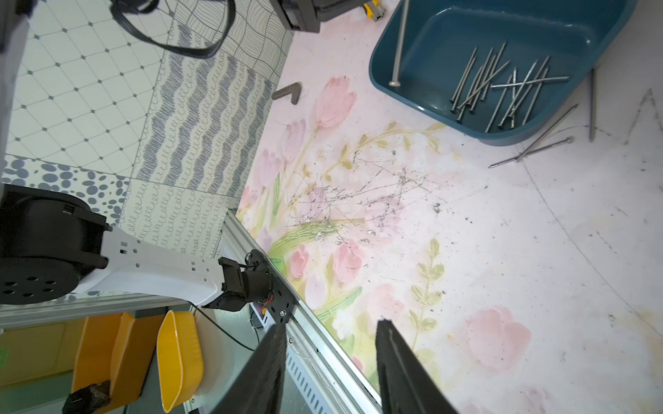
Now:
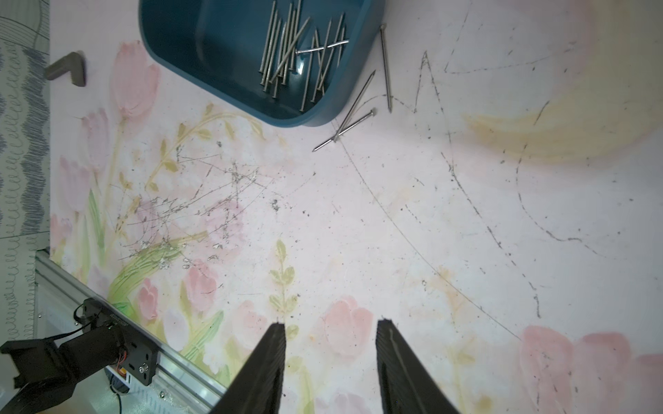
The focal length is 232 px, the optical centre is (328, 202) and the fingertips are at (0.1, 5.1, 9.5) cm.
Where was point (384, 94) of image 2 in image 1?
[586, 125]
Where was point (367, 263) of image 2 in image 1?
[533, 280]
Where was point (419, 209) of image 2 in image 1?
[616, 239]
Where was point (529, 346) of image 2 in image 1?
out of view
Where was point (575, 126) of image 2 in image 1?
out of view
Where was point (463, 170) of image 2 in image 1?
out of view
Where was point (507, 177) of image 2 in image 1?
out of view
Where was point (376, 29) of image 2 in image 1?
[589, 69]
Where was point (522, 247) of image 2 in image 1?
out of view
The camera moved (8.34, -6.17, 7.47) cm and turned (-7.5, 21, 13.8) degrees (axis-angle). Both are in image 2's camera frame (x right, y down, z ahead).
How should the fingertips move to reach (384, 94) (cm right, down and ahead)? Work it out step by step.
Same point in image 1: (586, 125)
Lens distortion: small
Without the rotation = (586, 125) rotated by (7.5, -21, -13.8) degrees = (434, 74)
Shift in x = 434 - 384 = 50 px
Pixels from centre = 434 - 328 = 106 px
Depth = (focal length × move right - pixels from centre × move ahead) / shift = (232 × 8.34 - 106 × 7.47) / 50 = (1934.88 - 791.82) / 50 = 1143.06 / 50 = 22.9 cm
Right of the camera ≈ 5.5 cm
Down from the camera ≈ -9.9 cm
Offset = (right, down, depth) - fingertips = (5.5, -9.9, 22.9) - (0.1, 5.1, 9.5) = (5.4, -15.0, 13.4) cm
Between the fingers? no
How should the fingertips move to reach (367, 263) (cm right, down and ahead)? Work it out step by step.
Same point in image 1: (533, 280)
Lens distortion: small
Without the rotation = (533, 280) rotated by (7.5, -21, -13.8) degrees = (419, 205)
Shift in y = 205 - 263 = -58 px
Pixels from centre = 205 - 202 = 3 px
Depth = (focal length × move down - pixels from centre × move ahead) / shift = (232 × (-6.17) - 3 × 7.47) / (-58) = (-1431.44 - 22.41) / (-58) = -1453.85 / (-58) = 25.1 cm
Right of the camera ≈ 4.2 cm
Down from the camera ≈ 6.2 cm
Offset = (right, down, depth) - fingertips = (4.2, 6.2, 25.1) - (0.1, 5.1, 9.5) = (4.1, 1.1, 15.6) cm
Between the fingers? no
